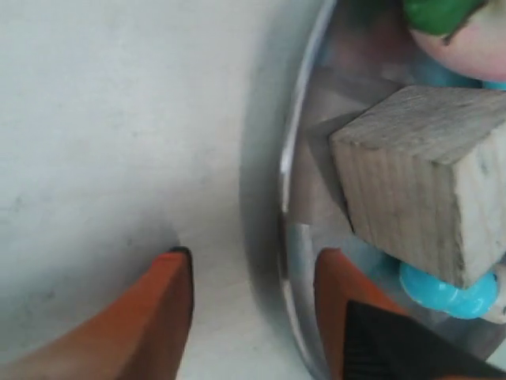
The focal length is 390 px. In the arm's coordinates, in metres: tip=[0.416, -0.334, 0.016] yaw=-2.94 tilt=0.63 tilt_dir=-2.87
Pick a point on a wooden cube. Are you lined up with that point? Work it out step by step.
Wooden cube: pixel (421, 161)
Spot straight below the gripper: (225, 251)
Error right in the picture ≈ 0.042 m
Error up in the picture ≈ 0.035 m
Picture right, in the arm's axes = (cos(yaw), sin(yaw)) = (cos(-2.94), sin(-2.94)) = (-0.980, -0.200)
Picture up, in the arm's axes = (-sin(yaw), cos(yaw)) = (0.200, -0.980)
Move = error right × picture right + error up × picture up = 0.042 × (-0.980, -0.200) + 0.035 × (0.200, -0.980) = (-0.034, -0.043) m
Goal = tip + move = (0.416, -0.334) + (-0.034, -0.043) = (0.382, -0.377) m
Distance to move = √((-0.034)² + (-0.043)²) = 0.055 m
Lined up (within 0.02 m)? 0.055 ≥ 0.02, so no
